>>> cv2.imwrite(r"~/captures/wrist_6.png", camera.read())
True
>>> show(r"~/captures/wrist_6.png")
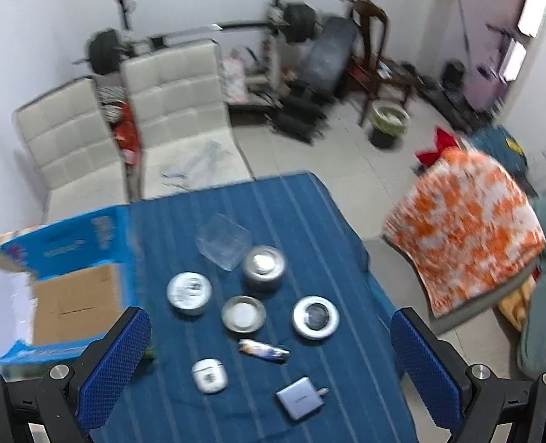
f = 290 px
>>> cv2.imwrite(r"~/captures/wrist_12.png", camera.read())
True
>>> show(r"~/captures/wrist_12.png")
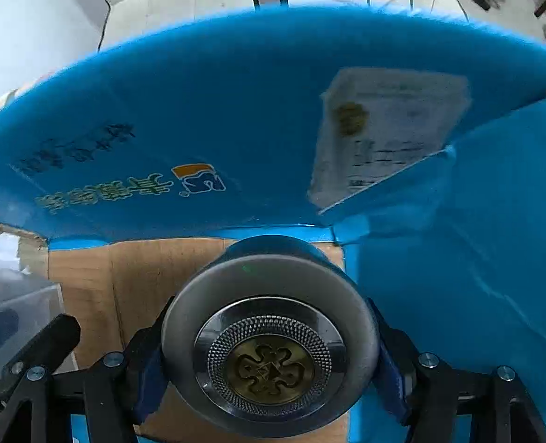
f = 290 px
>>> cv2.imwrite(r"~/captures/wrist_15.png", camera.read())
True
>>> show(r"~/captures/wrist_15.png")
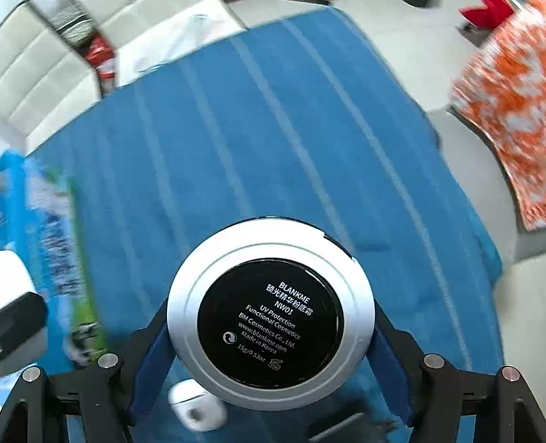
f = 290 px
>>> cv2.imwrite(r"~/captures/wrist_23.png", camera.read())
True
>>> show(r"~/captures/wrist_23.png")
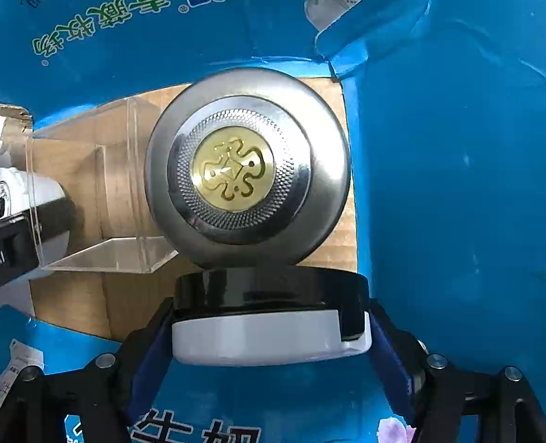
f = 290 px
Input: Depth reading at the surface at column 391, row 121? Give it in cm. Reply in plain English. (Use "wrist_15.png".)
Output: I'd estimate 25.9 cm.
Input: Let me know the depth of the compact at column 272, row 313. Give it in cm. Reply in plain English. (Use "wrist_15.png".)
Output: That's 9.0 cm.
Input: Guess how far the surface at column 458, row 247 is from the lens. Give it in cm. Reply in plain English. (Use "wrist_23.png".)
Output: Close to 8.6 cm.
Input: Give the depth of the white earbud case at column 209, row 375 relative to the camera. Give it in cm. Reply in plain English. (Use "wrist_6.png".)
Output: It's roughly 39.3 cm from the lens.
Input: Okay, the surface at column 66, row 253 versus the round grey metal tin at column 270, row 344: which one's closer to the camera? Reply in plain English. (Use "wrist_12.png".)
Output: The round grey metal tin at column 270, row 344, I think.
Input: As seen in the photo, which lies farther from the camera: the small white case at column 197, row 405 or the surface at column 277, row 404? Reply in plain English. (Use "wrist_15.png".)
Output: It's the small white case at column 197, row 405.
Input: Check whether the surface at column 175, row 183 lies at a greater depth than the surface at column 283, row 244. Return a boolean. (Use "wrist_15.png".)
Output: True
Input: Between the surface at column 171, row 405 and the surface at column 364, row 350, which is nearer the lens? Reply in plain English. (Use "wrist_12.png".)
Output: Looks like the surface at column 364, row 350.
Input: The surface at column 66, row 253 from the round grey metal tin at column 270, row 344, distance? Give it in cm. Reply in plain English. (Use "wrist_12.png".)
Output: I'd say 16.2 cm.
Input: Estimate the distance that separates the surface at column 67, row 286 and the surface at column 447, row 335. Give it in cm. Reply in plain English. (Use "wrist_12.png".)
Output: approx 21.8 cm
